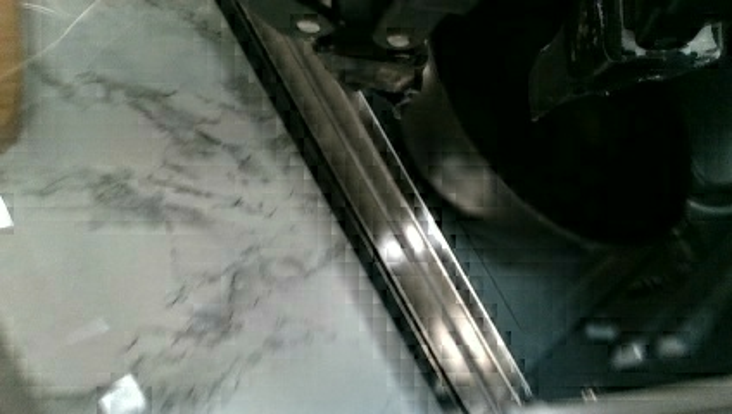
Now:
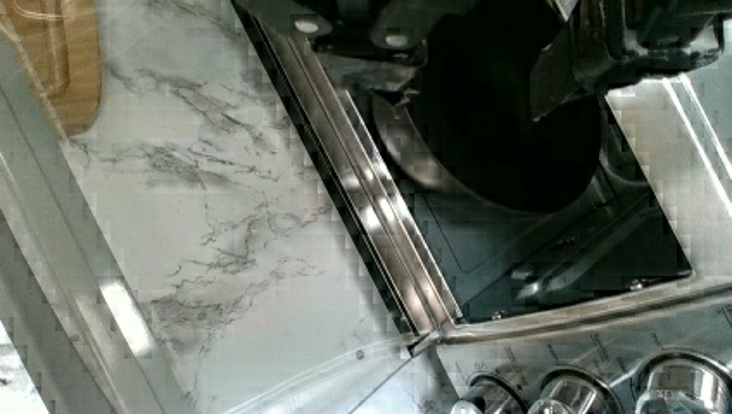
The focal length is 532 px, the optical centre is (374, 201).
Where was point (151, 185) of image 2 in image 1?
[94, 225]
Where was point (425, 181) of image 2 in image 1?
[470, 209]
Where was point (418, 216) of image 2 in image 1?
[459, 256]
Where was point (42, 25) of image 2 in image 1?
out of view
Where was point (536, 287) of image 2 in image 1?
[636, 348]
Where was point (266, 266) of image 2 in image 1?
[258, 332]
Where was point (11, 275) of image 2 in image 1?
out of view
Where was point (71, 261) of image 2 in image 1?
out of view
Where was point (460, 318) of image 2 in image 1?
[527, 393]
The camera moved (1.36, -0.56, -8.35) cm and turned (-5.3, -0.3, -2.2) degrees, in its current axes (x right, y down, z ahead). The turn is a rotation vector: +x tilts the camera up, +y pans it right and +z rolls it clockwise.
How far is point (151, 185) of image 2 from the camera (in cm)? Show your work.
Match in image 1: (94, 225)
Lens distortion: small
Corrected for the turn = (94, 225) rotated by (5.3, 0.3, 2.2) degrees = (97, 165)
Disparity in x = 97 - 151 = -54 px
Pixels from centre = 97 - 374 = -277 px
Depth = (focal length · move right - pixels from centre · move ahead) / disparity = (532 · 1.36 - (-277) · (-8.35)) / (-54) = (723.52 - 2312.95) / (-54) = -1589.43 / (-54) = 29.4 cm
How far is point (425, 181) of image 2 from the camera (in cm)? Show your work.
Match in image 1: (470, 209)
Lens distortion: small
Corrected for the turn = (470, 209) rotated by (5.3, 0.3, 2.2) degrees = (474, 163)
Disparity in x = 474 - 425 = 49 px
Pixels from centre = 474 - 374 = 100 px
Depth = (focal length · move right - pixels from centre · move ahead) / disparity = (532 · 1.36 - 100 · (-8.35)) / 49 = (723.52 - (-835)) / 49 = 1558.52 / 49 = 31.8 cm
